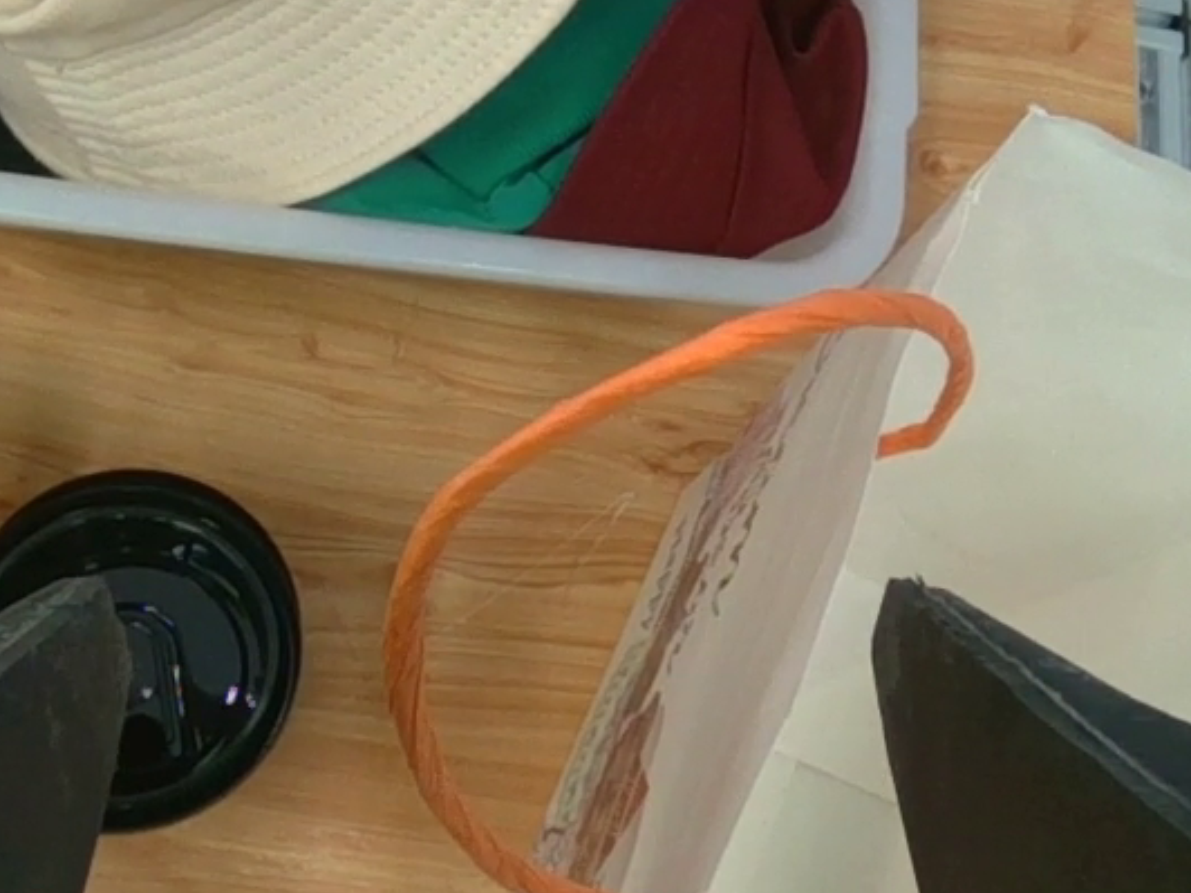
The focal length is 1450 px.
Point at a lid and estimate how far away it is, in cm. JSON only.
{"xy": [139, 529], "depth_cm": 38.4}
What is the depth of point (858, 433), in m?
0.239
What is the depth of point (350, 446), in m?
0.484
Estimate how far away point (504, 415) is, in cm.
49.5
